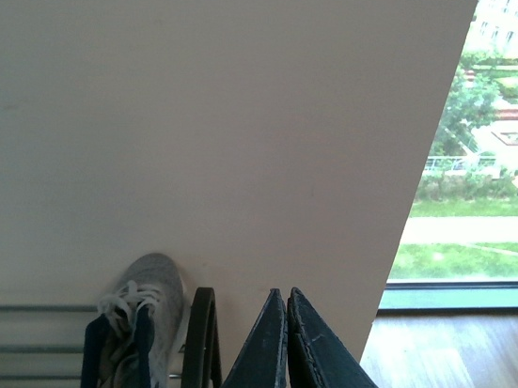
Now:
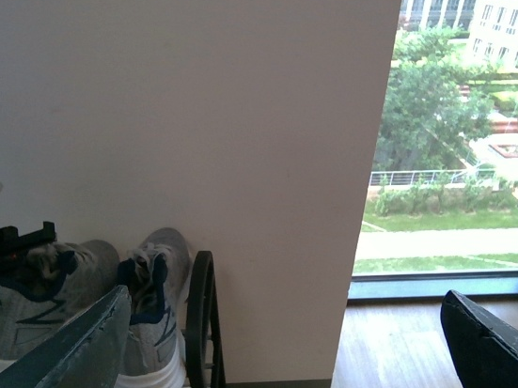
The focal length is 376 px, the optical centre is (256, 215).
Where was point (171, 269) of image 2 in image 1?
[160, 323]
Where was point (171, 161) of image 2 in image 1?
[163, 172]
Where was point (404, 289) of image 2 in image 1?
[420, 299]
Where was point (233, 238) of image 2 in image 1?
[240, 264]
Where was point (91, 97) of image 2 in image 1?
[56, 88]
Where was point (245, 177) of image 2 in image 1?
[258, 193]
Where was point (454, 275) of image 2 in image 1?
[473, 285]
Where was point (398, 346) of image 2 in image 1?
[413, 364]
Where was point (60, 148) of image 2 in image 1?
[19, 154]
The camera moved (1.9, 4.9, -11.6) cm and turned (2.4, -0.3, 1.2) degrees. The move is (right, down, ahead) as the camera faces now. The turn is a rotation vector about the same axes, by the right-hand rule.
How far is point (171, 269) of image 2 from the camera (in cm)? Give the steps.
In image 1: (160, 323)
Lens distortion: small
With the camera's turn undone = (160, 323) rotated by (-2.4, 0.3, -1.2) degrees = (163, 342)
Shift in y = 342 - 269 = 73 px
Pixels from centre = 342 - 215 = 127 px
Depth = (focal length * move down - pixels from centre * move ahead) / shift = (376 * 4.9 - 127 * (-11.6)) / 73 = (1842.4 - (-1473.2)) / 73 = 3315.6 / 73 = 45.4 cm
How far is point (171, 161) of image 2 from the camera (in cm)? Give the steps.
In image 1: (163, 172)
Lens distortion: small
With the camera's turn undone = (163, 172) rotated by (-2.4, 0.3, -1.2) degrees = (165, 190)
Shift in y = 190 - 161 = 29 px
Pixels from centre = 190 - 215 = -25 px
Depth = (focal length * move down - pixels from centre * move ahead) / shift = (376 * 4.9 - (-25) * (-11.6)) / 29 = (1842.4 - 290) / 29 = 1552.4 / 29 = 53.5 cm
